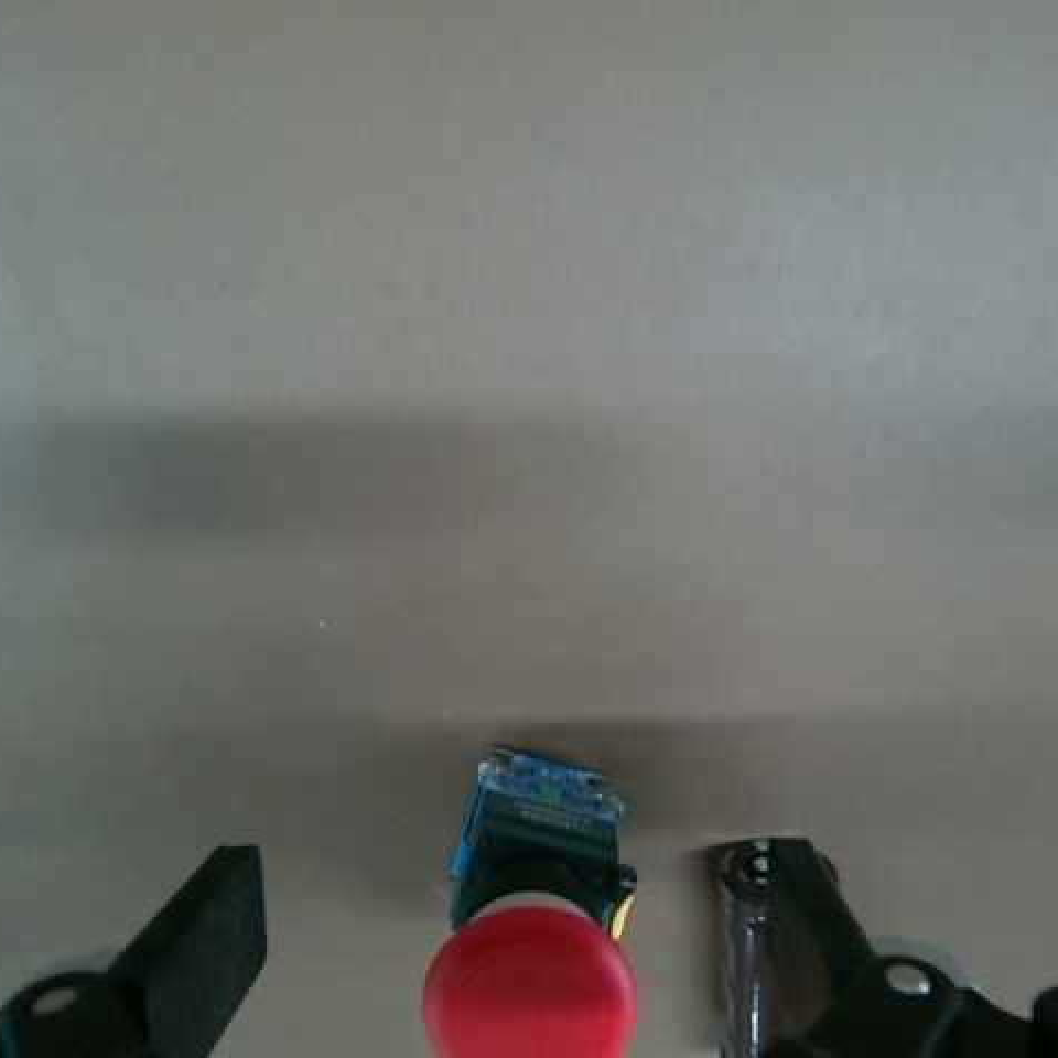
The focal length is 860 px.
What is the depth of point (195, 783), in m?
0.219
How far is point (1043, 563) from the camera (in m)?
0.214
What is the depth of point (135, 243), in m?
0.194
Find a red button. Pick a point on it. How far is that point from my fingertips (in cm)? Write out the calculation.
Where the fingertips would meet: at (519, 861), depth ≈ 16.4 cm
Red button: at (530, 997), depth ≈ 14.5 cm
Forward = object depth - fingertip depth = 14.5 - 16.4 = -1.9 cm
Right of the fingertips ≈ 0.3 cm
Down from the fingertips ≈ 1.6 cm
Total distance = sqrt(forward^2 + right^2 + down^2) = sqrt((-1.9)^2 + 0.3^2 + 1.6^2) = 2.5 cm
